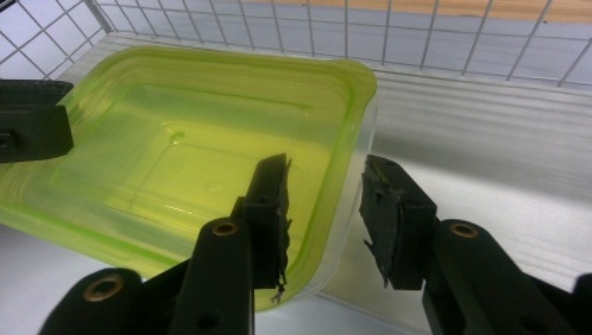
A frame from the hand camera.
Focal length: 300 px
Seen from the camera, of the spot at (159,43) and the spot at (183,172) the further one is the spot at (159,43).
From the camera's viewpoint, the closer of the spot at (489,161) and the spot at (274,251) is the spot at (274,251).
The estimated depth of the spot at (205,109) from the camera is 173 millimeters.
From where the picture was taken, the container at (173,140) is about 175 millimeters away.
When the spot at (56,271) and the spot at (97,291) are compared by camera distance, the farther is the spot at (56,271).
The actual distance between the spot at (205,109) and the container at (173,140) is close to 26 millimeters.
